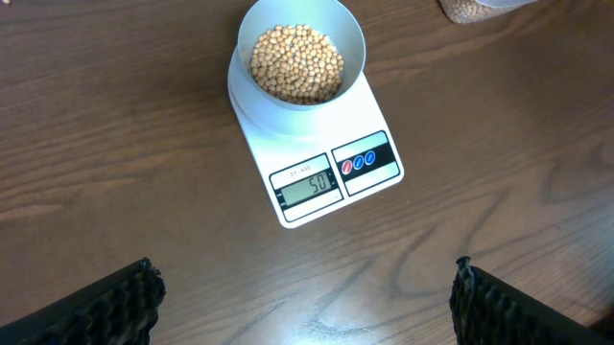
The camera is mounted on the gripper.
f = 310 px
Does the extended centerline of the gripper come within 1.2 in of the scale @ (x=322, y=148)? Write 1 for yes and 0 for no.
0
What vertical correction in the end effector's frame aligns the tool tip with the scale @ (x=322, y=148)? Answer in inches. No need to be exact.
down: 2
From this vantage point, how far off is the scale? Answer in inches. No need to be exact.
13
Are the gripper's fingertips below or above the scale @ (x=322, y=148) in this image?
below
